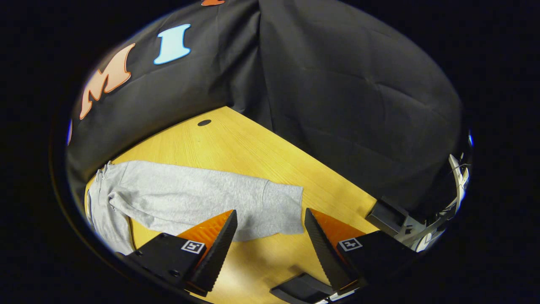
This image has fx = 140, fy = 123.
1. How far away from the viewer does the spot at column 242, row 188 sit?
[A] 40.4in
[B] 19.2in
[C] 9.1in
C
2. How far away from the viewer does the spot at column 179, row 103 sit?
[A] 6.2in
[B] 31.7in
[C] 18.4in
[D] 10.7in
C
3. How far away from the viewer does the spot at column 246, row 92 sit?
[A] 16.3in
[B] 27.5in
B
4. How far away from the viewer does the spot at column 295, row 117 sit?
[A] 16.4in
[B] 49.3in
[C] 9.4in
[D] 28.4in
D
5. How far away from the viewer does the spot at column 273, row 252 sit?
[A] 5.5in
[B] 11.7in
A
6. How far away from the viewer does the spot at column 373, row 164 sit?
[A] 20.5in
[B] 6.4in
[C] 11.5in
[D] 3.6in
A
